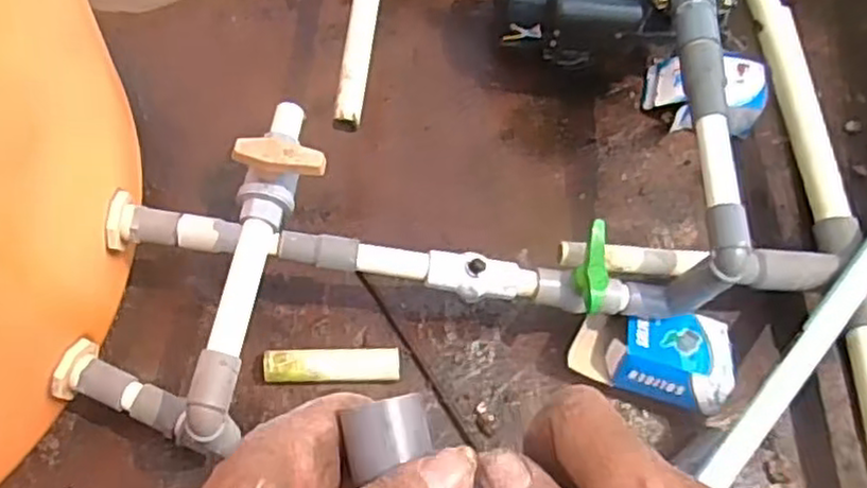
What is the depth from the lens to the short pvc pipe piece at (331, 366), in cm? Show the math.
Opposite edges: (262, 367), (400, 365)
Real span across the line of sight ~ 14.2 cm
Apparent span = sqrt((400 - 262)**2 + (367 - 365)**2) = 138 px
Focal length ~ 740 px
Distance = focal length * real span / apparent span = 740 * 14.2 / 138 = 76.1 cm
